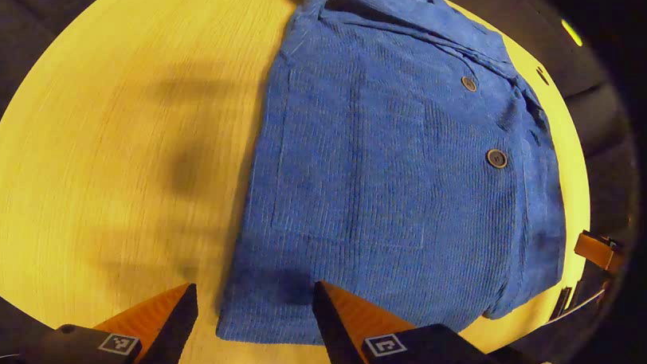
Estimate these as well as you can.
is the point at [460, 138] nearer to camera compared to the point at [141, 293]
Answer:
No.
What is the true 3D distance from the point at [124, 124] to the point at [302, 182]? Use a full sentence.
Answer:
In the real scene, the point at [124, 124] and the point at [302, 182] are separated by 16.5 cm, point to point.
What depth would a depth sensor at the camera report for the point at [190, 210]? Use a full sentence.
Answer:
From where the picture was taken, the point at [190, 210] is about 15.7 cm away.
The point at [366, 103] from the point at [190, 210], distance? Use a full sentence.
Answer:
As the crow flies, the point at [366, 103] to the point at [190, 210] is 15.8 cm.
